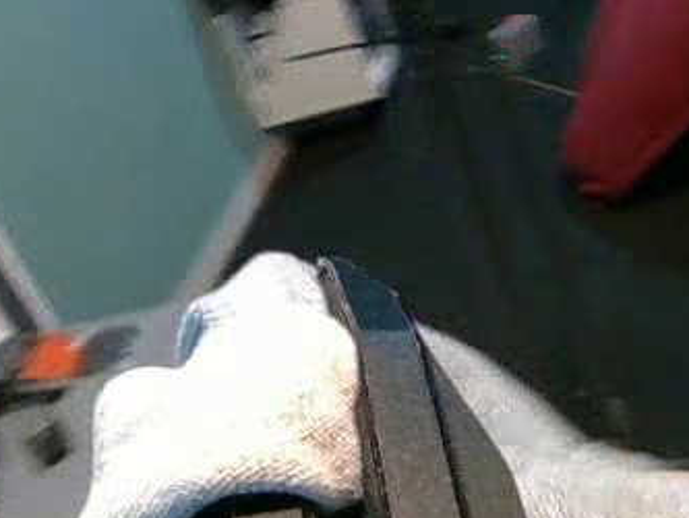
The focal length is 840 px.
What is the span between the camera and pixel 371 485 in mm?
74

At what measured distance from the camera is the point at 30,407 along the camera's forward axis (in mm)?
1119

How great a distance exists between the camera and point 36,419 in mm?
1090

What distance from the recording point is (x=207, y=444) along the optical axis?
0.234 feet

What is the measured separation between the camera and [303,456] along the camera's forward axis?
0.245 feet

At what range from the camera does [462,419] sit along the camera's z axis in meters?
0.079

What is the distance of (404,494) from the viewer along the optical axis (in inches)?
2.86

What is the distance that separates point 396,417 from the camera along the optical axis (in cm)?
7.9
